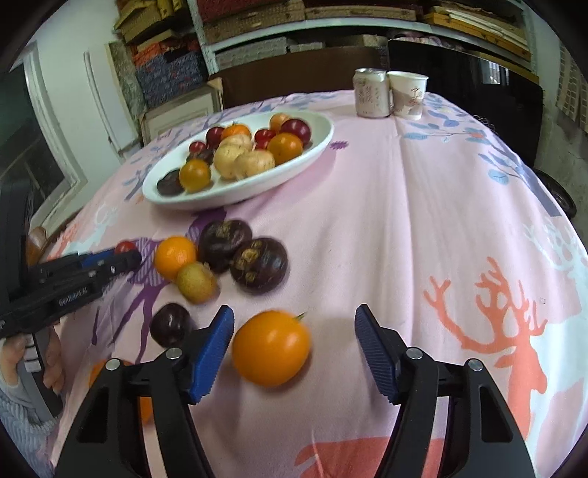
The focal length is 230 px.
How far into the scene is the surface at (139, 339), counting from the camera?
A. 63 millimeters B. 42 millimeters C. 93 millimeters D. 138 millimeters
D
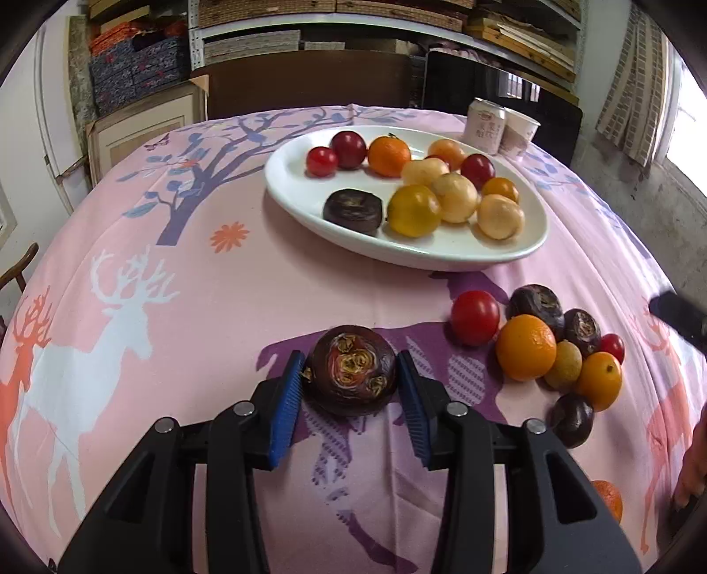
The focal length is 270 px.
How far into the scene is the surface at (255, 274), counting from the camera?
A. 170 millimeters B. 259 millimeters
A
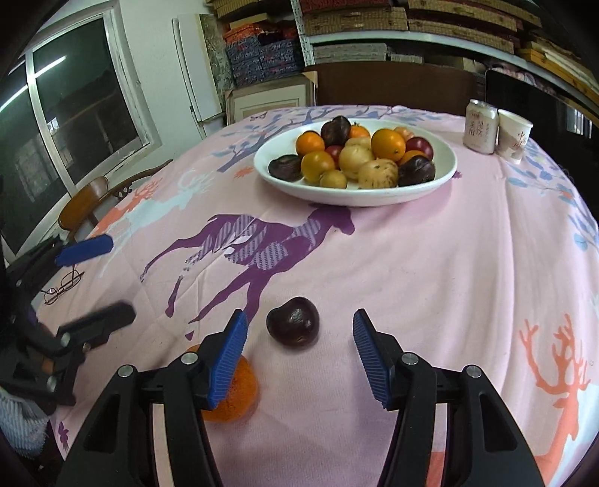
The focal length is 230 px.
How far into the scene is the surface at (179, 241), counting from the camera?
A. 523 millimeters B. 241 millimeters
B
